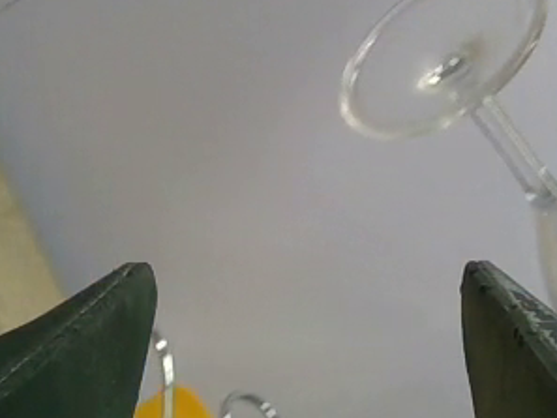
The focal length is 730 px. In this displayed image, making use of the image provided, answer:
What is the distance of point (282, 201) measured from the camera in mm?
813

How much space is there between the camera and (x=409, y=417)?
0.792m

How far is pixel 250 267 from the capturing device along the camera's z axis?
82.7cm

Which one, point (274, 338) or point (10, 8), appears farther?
point (10, 8)

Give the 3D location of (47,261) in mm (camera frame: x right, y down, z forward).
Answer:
(-256, 57, 850)

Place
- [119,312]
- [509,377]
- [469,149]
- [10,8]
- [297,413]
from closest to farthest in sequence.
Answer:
[509,377]
[119,312]
[469,149]
[297,413]
[10,8]

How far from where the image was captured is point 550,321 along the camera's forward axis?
10.6cm

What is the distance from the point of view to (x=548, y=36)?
0.727 meters

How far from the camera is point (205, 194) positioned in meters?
0.837

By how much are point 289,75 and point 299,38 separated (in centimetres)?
4.3

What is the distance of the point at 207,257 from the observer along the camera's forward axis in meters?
0.840

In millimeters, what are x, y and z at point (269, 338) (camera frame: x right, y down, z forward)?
(-9, 142, 826)

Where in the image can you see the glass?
[488,100]

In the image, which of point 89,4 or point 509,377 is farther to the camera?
point 89,4

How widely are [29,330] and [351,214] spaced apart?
2.280 feet

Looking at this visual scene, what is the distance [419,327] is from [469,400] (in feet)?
0.307

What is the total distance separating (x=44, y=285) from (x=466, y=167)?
0.472 metres

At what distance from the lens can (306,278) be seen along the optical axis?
81.0cm
